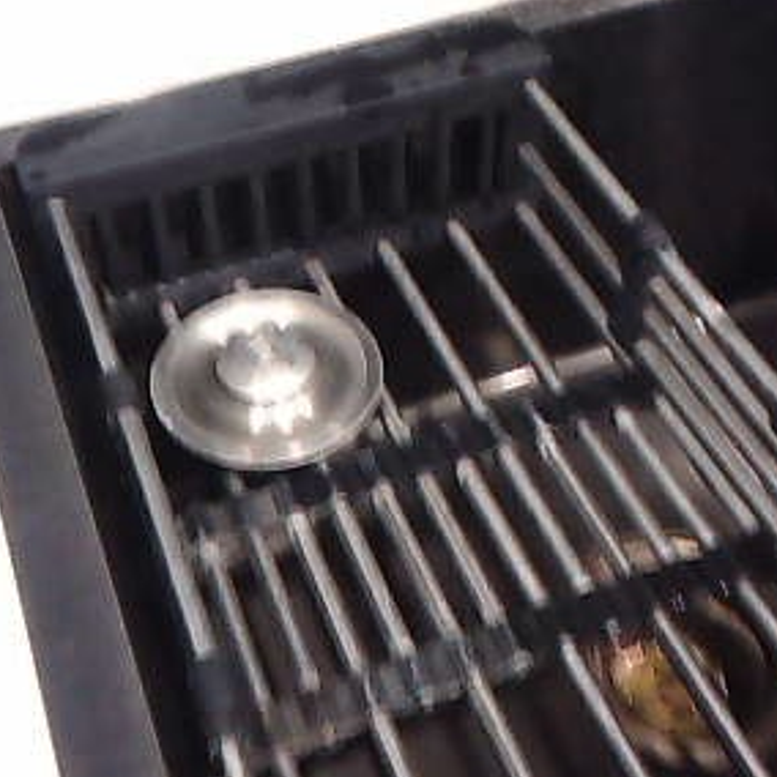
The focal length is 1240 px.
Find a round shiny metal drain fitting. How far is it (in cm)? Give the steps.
Position in the image: (266, 378)
Endpoints: (151, 378), (381, 378)
Size in the image = 381 − 151 = 230 px
Actual size ≈ 8.5 cm
Depth = focal length × actual size / size in the image = 1240 × 8.5 / 230 = 45.8 cm
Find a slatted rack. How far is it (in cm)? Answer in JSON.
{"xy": [529, 515], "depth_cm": 42.9}
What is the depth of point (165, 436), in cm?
45.4
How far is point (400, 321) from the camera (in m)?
0.506
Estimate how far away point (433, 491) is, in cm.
43.6
